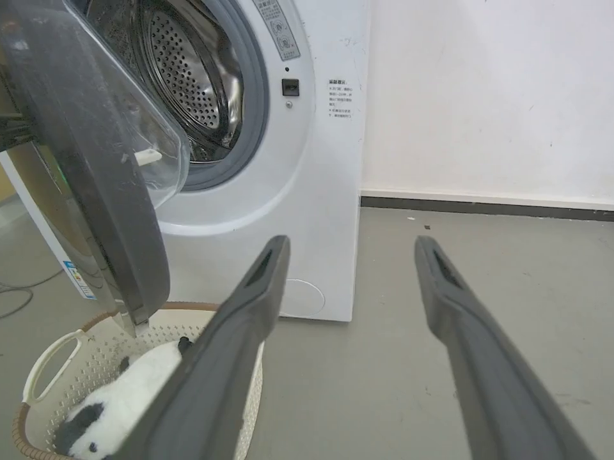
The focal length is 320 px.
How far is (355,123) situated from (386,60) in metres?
0.531

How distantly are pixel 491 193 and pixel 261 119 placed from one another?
2.766ft

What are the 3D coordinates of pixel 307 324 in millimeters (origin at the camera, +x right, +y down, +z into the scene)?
(2, 210, 700)

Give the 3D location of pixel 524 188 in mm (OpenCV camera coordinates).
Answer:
(709, -137, 935)

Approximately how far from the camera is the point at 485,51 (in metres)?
0.754

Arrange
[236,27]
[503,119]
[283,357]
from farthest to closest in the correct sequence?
[503,119] > [283,357] > [236,27]

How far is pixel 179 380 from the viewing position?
0.066 metres

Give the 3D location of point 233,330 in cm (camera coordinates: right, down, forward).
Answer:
(-1.7, 2.4, 7.8)

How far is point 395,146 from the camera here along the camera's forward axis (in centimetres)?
94.5

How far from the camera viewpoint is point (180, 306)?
571mm

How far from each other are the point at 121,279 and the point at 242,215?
0.339 metres

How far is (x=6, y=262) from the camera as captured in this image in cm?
96.1

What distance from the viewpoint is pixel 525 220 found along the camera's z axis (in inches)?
38.29

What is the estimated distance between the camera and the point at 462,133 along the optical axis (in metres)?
0.880

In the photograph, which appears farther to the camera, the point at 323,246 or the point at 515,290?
the point at 515,290

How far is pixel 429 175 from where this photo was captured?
3.187 feet

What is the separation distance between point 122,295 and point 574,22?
106.9 cm

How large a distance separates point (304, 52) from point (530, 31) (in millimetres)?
706

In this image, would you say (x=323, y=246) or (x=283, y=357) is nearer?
(x=323, y=246)

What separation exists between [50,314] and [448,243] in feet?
3.405

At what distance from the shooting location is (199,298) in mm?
692

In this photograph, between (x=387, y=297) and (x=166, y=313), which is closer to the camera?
(x=166, y=313)

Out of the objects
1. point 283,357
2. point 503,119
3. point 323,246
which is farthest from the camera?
point 503,119
